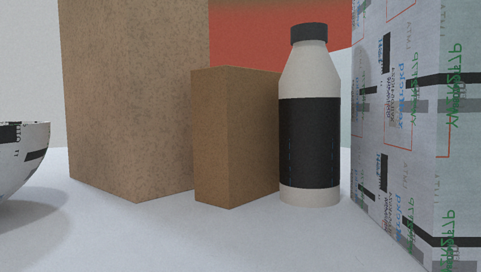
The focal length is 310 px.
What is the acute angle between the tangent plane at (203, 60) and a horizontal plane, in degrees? 90
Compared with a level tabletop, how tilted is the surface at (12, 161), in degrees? 69
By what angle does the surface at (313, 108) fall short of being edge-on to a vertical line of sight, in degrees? 0
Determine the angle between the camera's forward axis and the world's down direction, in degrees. 85
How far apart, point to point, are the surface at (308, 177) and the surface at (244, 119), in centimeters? 7
